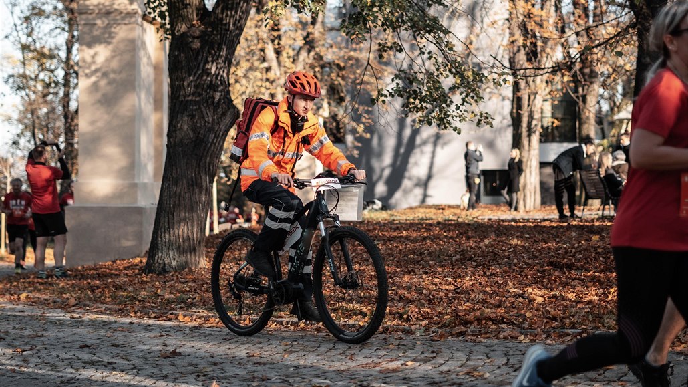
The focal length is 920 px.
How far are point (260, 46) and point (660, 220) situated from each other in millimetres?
22642

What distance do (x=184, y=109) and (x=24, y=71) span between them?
85.3ft

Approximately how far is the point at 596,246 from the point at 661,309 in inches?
359

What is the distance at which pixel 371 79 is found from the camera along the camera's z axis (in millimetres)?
33375

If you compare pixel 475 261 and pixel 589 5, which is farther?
pixel 589 5

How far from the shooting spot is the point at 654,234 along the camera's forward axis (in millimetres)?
3443

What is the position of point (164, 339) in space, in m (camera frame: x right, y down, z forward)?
(-1.43, 1.16, 7.34)

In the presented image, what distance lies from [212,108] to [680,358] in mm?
7744

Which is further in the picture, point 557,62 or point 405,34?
point 405,34

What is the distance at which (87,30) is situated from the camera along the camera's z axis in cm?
1645

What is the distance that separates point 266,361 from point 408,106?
812 centimetres

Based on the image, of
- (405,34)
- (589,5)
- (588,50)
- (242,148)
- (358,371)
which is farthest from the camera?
(405,34)

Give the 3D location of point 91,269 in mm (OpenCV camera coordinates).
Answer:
(-4013, 1198, 14641)

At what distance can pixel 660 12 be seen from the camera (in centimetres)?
357

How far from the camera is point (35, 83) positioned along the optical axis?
35.8 m

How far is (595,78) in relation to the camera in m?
28.5

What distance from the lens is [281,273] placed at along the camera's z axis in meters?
7.00

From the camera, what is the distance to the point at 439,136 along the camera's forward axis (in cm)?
3762

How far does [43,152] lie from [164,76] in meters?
4.58

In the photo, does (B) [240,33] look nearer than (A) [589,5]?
Yes

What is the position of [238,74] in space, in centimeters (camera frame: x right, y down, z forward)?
(-321, -361, 2797)

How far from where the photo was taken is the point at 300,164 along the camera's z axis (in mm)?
24875

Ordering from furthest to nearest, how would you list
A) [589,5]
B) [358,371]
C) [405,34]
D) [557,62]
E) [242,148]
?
[405,34] → [589,5] → [557,62] → [242,148] → [358,371]
